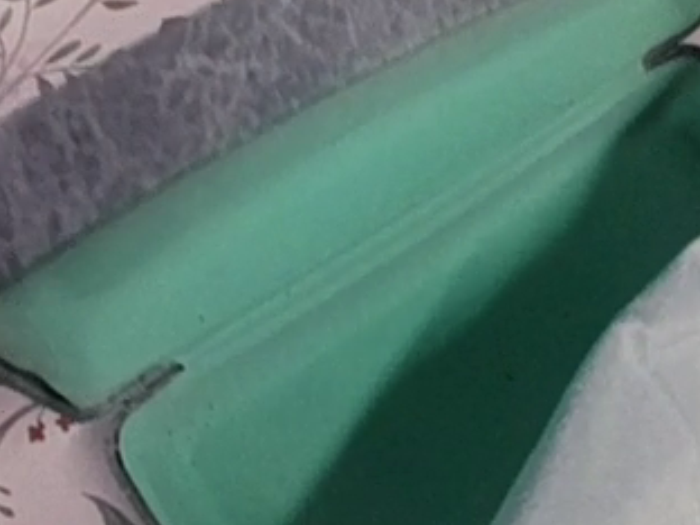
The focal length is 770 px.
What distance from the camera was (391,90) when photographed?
85 mm

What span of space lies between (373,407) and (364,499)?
1.8 cm

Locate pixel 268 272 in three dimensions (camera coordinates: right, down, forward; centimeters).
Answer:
(-1.4, 0.2, 12.6)

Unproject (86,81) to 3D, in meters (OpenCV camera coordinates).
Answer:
(-0.026, -0.017, 0.070)

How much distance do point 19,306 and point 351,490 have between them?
0.286 feet

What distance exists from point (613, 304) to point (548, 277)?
0.62 inches

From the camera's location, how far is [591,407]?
106 mm

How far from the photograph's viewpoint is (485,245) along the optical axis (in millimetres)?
159

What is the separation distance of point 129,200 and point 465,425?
0.320 ft

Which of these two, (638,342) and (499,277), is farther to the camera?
(499,277)

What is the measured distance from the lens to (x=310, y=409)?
0.475ft

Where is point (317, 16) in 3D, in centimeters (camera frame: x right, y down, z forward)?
(-0.4, -2.5, 7.6)

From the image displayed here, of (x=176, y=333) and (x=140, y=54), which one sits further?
(x=176, y=333)

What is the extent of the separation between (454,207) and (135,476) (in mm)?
82

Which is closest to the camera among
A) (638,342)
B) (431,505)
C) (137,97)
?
(137,97)

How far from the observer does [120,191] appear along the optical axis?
6.7 cm

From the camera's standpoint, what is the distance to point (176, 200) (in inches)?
2.87

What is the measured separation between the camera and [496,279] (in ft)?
0.514

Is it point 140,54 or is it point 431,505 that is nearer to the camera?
point 140,54

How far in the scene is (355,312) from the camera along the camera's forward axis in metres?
0.151

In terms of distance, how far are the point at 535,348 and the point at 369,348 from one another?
34mm

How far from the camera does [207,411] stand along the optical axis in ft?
0.464

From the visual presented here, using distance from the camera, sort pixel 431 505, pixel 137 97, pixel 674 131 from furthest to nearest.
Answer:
pixel 674 131 → pixel 431 505 → pixel 137 97
